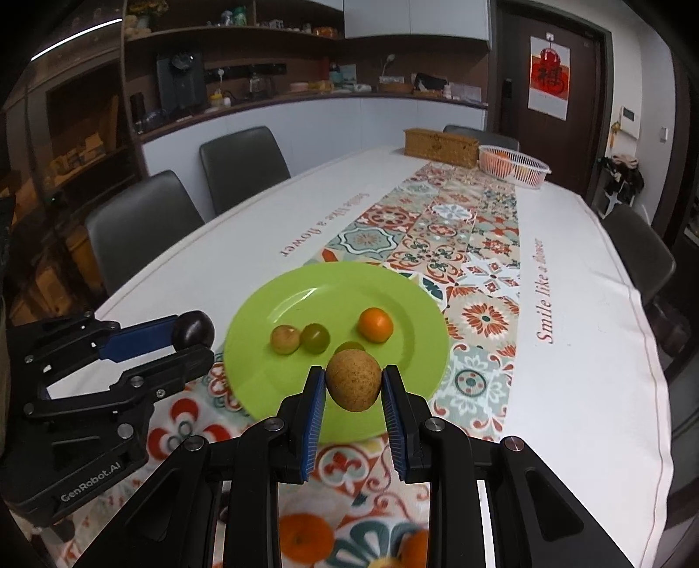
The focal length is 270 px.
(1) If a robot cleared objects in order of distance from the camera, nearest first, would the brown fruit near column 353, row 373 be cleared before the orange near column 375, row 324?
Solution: Yes
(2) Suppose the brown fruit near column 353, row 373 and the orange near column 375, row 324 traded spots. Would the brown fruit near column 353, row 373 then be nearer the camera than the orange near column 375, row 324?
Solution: No
